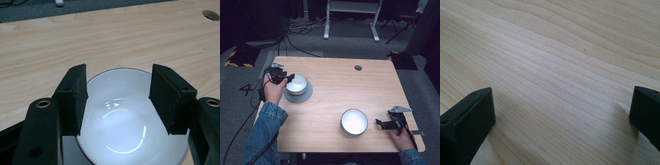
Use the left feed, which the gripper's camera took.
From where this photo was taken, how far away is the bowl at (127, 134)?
approximately 20.3 cm
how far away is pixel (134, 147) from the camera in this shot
approximately 19.5 cm
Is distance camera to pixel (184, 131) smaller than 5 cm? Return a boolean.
false
